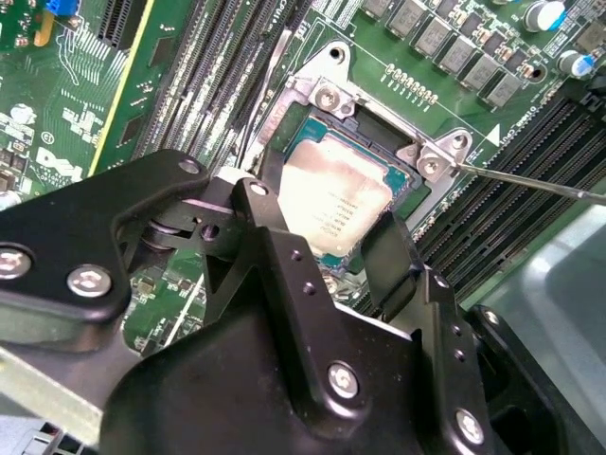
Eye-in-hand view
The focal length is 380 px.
[request] Is it the case that the cpu @ (x=336, y=194) lies farther from the camera than the spot at (x=428, y=277)?
[reply] yes
[request] Relative to the camera, is the spot at (x=447, y=27) nearer than the black-framed socket @ (x=415, y=183)?
[reply] yes
[request] what depth is the spot at (x=305, y=287) at
Report lengths in m. Round it.
[reply] 0.08
[request] Of the spot at (x=439, y=417) and the spot at (x=598, y=309), which sits deeper in the scene?
[reply] spot at (x=598, y=309)
[request] What depth would a depth sensor at the camera report for the spot at (x=481, y=401)? Report lengths in m. Round it.
[reply] 0.08
[request] So how far away from us is the spot at (x=277, y=333) in this picture? Report lengths in m. Round it.
[reply] 0.07
